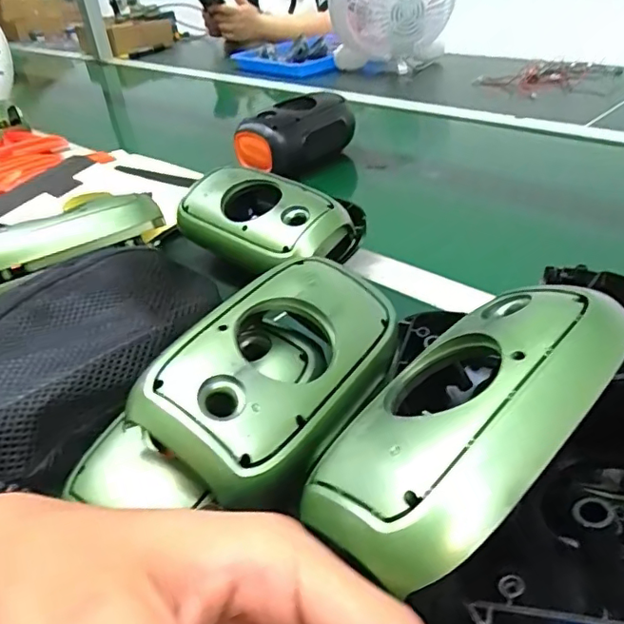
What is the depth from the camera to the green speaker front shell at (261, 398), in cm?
29.1
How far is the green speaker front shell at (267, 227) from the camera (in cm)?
47.0
